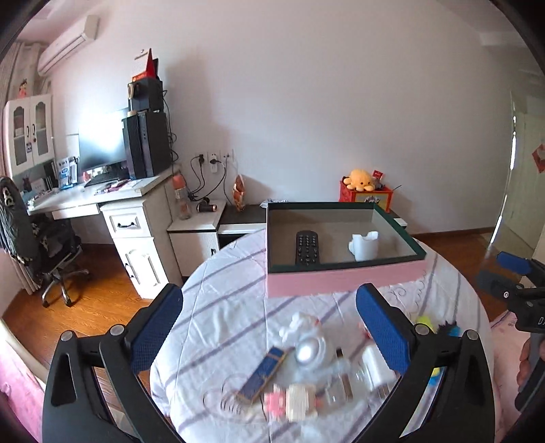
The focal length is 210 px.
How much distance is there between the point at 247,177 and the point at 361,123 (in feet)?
2.870

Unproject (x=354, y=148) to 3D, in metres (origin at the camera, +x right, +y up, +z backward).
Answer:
(0.598, 0.526, -1.296)

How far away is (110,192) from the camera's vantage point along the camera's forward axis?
2.694ft

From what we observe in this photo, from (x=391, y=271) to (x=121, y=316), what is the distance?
1409 millimetres

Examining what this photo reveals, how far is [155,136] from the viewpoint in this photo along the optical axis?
98.6 cm

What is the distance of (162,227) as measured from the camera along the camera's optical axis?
104.6cm

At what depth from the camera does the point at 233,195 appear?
132.3 centimetres

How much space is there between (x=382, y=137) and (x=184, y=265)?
1606 mm

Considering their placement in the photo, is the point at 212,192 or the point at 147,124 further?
the point at 212,192

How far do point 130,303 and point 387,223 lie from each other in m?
1.453

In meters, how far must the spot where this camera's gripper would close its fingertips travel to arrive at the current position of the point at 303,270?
0.172

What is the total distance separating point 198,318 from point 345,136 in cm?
138.1

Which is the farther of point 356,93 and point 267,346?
point 356,93

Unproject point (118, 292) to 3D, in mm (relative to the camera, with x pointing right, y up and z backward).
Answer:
(-1063, -486, -1163)

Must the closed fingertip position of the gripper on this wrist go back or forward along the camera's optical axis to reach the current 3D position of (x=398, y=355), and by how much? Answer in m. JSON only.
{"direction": "back", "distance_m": 0.074}

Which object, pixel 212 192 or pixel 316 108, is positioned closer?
pixel 316 108

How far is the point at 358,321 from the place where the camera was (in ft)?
0.841

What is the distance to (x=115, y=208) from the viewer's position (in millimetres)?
849

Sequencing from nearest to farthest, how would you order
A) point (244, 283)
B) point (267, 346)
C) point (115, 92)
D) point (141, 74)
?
1. point (267, 346)
2. point (244, 283)
3. point (141, 74)
4. point (115, 92)

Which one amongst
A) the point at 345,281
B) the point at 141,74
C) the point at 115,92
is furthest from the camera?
the point at 115,92

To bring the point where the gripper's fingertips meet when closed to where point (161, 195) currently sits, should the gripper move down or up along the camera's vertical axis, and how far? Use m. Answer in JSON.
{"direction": "up", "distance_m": 0.190}

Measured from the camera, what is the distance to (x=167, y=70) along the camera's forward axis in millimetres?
1003

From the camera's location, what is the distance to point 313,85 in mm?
1107

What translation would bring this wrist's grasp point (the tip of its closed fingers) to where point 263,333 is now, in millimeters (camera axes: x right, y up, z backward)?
(-6, -109, -119)

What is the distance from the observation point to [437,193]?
144.7 cm

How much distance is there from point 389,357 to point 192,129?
1.441m

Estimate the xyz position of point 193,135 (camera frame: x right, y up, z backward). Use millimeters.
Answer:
(-484, 581, -1233)
